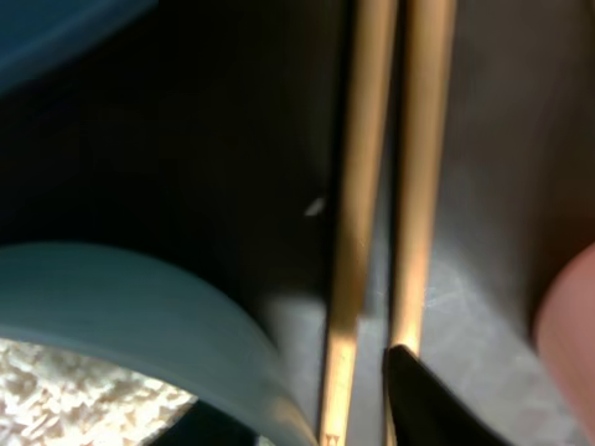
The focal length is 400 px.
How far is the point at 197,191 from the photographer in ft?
0.291

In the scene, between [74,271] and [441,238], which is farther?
[441,238]

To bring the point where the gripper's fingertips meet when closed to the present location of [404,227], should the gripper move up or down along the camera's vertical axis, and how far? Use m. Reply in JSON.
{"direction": "up", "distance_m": 0.033}

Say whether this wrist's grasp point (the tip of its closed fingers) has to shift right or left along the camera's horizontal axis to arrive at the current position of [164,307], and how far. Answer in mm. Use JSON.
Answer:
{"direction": "left", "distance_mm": 29}

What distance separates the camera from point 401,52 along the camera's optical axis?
80mm

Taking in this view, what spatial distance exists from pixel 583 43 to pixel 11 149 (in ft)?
0.393

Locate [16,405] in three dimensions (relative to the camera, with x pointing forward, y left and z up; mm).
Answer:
(101, 68, -45)

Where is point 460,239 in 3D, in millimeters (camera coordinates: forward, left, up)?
(98, -41, -4)

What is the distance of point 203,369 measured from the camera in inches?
2.47

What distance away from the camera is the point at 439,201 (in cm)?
9.3

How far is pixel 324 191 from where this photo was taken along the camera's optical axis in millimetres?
91

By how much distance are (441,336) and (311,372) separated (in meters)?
0.037

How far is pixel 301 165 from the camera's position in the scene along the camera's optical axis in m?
0.088

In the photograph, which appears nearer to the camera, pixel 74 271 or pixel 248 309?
pixel 74 271

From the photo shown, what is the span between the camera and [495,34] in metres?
0.080

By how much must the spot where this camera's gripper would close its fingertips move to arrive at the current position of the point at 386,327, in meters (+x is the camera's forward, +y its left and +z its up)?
(0.011, -0.019, 0.006)

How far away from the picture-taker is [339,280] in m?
0.097

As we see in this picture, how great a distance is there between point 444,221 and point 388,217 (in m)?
0.014

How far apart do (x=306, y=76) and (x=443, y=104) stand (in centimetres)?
2.9

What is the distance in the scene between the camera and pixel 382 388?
11.2 cm

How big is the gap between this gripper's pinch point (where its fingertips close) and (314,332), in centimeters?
1.1

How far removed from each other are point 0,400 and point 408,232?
10.6 cm

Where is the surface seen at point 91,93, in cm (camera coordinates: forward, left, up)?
(8.0, 4.0, 2.5)

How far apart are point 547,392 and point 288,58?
0.408 feet
